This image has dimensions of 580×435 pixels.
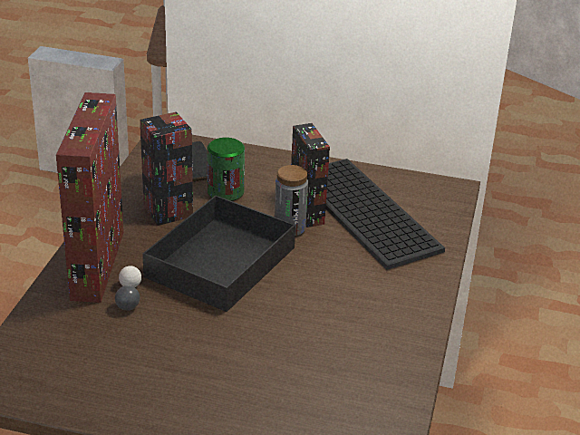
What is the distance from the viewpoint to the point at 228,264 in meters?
1.991

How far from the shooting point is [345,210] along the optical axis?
2127 mm

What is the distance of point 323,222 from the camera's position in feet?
6.924

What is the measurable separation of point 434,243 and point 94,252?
63.9 centimetres

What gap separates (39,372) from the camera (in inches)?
68.41

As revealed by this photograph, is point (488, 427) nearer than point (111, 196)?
No

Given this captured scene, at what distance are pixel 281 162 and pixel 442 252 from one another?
0.437 meters

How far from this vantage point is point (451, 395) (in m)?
2.766

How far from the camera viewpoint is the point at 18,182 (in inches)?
138.46

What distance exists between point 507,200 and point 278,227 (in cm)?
166.8

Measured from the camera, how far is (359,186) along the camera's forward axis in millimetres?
2203

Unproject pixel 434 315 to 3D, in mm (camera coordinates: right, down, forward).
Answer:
(252, 171, 1894)

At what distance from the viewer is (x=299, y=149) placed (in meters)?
2.061

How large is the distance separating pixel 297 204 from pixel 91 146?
0.445 meters

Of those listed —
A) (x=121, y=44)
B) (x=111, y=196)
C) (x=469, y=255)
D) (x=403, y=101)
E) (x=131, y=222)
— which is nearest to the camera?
(x=111, y=196)

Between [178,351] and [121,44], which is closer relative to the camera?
[178,351]

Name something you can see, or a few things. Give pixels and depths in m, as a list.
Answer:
- box [91,196]: 1.764 m
- bin [219,252]: 2.020 m

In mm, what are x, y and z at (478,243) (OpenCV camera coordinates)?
(576, 79, 3331)
